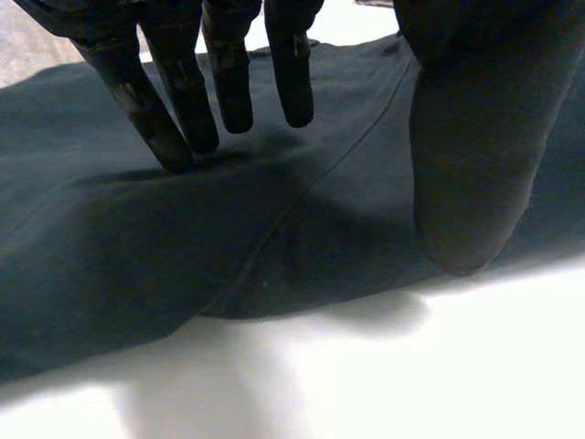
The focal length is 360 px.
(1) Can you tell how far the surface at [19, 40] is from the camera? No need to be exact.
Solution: around 54cm
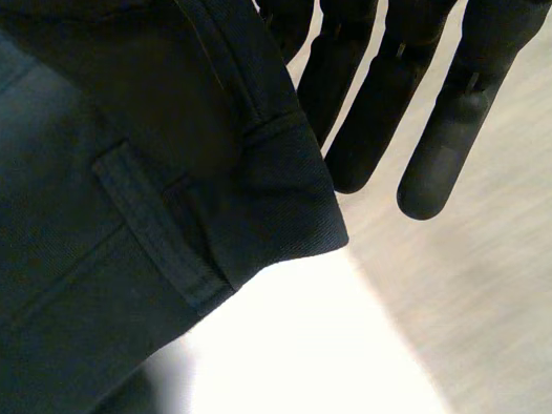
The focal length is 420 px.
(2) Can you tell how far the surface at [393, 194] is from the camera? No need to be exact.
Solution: around 58cm
